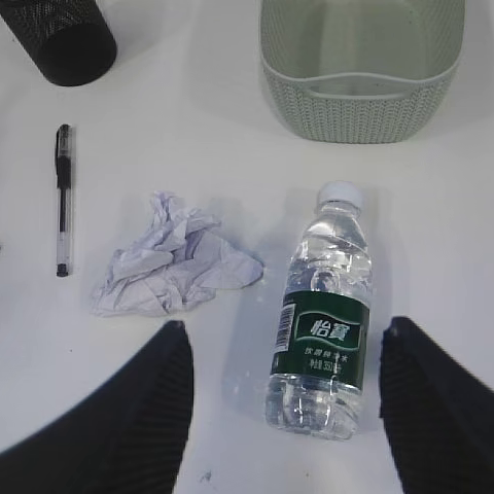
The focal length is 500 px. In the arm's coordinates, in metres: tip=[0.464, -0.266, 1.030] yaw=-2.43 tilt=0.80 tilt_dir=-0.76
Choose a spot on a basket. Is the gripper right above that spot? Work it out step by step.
Basket: pixel (359, 104)
Where the gripper would land: (311, 388)
Offset right in the image ≈ 0.043 m
Offset up in the image ≈ 0.200 m
Image right, in the arm's axes = (cos(yaw), sin(yaw)) = (cos(-2.43), sin(-2.43)) = (-0.757, -0.653)
Image up, in the arm's axes = (-sin(yaw), cos(yaw)) = (0.653, -0.757)
Move = offset right · image right + offset up · image up = 0.043 · (-0.757, -0.653) + 0.200 · (0.653, -0.757) = (0.098, -0.179) m
Target = tip + move = (0.464, -0.266) + (0.098, -0.179) = (0.562, -0.445) m
Distance to move = √(0.098² + (-0.179)²) = 0.204 m
Lined up (within 0.02 m)? 0.204 ≥ 0.02, so no
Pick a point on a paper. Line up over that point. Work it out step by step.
Paper: pixel (168, 274)
Where the gripper would land: (311, 388)
Offset right in the image ≈ -0.104 m
Offset up in the image ≈ 0.084 m
Image right, in the arm's axes = (cos(yaw), sin(yaw)) = (cos(-2.43), sin(-2.43)) = (-0.757, -0.653)
Image up, in the arm's axes = (-sin(yaw), cos(yaw)) = (0.653, -0.757)
Move = offset right · image right + offset up · image up = -0.104 · (-0.757, -0.653) + 0.084 · (0.653, -0.757) = (0.134, 0.004) m
Target = tip + move = (0.464, -0.266) + (0.134, 0.004) = (0.598, -0.262) m
Distance to move = √(0.134² + 0.004²) = 0.134 m
Lined up before moving (within 0.02 m)? 0.134 ≥ 0.02, so no
